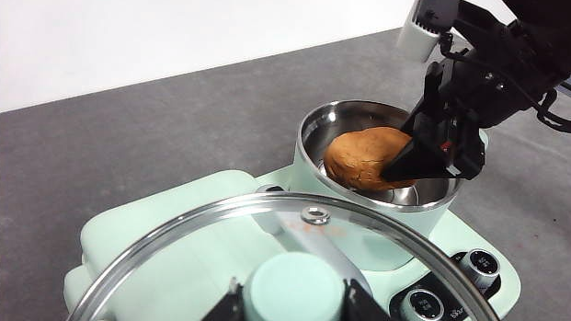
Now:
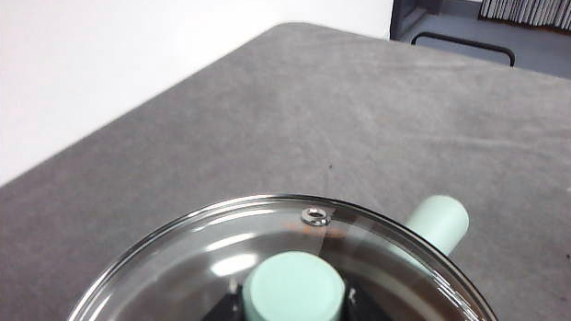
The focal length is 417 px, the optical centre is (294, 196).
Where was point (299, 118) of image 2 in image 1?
[412, 88]
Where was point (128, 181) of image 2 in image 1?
[293, 87]
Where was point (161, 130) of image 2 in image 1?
[319, 66]
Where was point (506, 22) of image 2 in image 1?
out of view
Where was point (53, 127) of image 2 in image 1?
[259, 41]
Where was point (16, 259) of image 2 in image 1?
[227, 104]
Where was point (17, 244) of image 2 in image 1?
[229, 97]
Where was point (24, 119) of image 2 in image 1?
[248, 30]
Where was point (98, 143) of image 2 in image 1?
[279, 61]
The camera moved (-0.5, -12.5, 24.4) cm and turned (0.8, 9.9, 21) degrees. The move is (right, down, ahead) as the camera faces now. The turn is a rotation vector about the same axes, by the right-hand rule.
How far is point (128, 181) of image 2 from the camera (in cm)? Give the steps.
In image 1: (293, 87)
Lens distortion: small
Without the rotation = (293, 87) rotated by (-0.8, -9.9, -21) degrees = (183, 112)
Disparity in y = 112 - 181 = -69 px
Pixels from centre = 112 - 196 = -84 px
Depth = (focal length * move down - pixels from centre * move ahead) / disparity = (417 * (-12.5) - (-84) * 24.4) / (-69) = (-5212.5 - (-2049.6)) / (-69) = -3162.9 / (-69) = 45.8 cm
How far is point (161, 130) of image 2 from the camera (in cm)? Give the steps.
In image 1: (319, 66)
Lens distortion: small
Without the rotation = (319, 66) rotated by (-0.8, -9.9, -21) degrees = (200, 83)
Disparity in y = 83 - 130 = -47 px
Pixels from centre = 83 - 196 = -113 px
Depth = (focal length * move down - pixels from centre * move ahead) / disparity = (417 * (-12.5) - (-113) * 24.4) / (-47) = (-5212.5 - (-2757.2)) / (-47) = -2455.3 / (-47) = 52.2 cm
